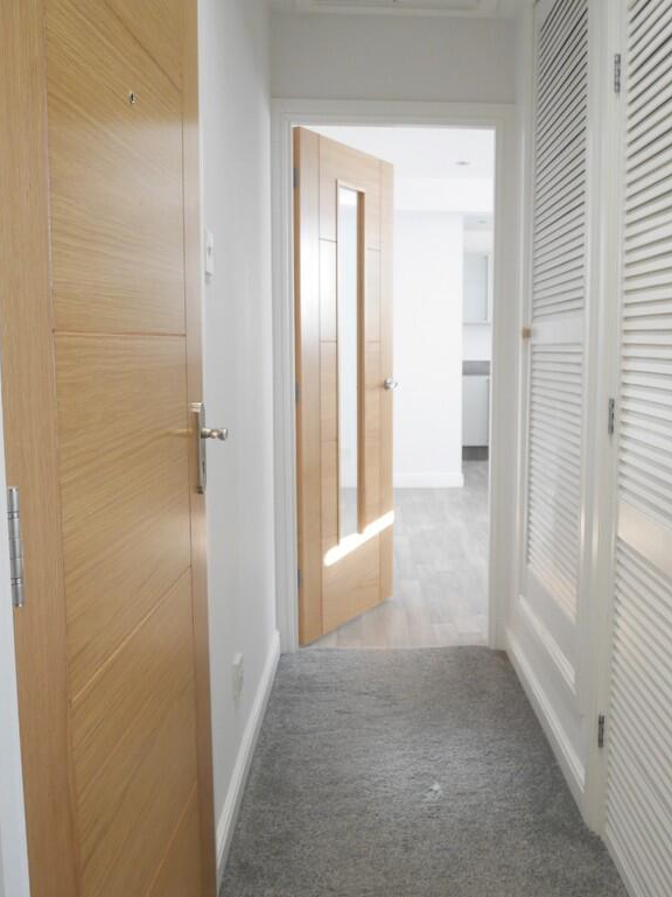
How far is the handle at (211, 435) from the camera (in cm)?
141.1
